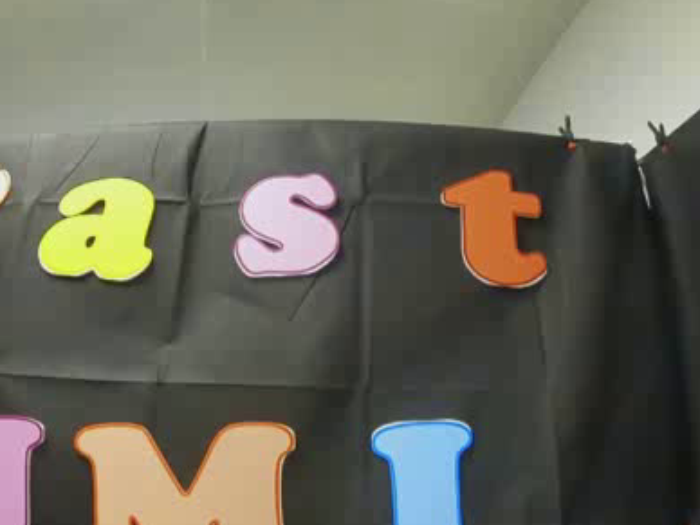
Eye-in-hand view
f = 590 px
Judging by eye, pixel <228, 202> is 90.0 cm from the camera.
The additional distance from the camera to pixel <363, 224>, beyond pixel <128, 361>, is 13.0 cm.
The camera depth at pixel <469, 491> is 68.8 cm.
Pixel <219, 432> has a depth from the camera of 70.5 cm.
The estimated depth of pixel <267, 406> from the camera is 72.5 cm.
Taking depth into account, pixel <206, 430> and pixel <128, 361> are 15.5 cm apart.
The vector from pixel <228, 202> to pixel <219, 432> has a length of 39.6 cm.
The distance between the lens and pixel <206, 430> is 70.5 cm.
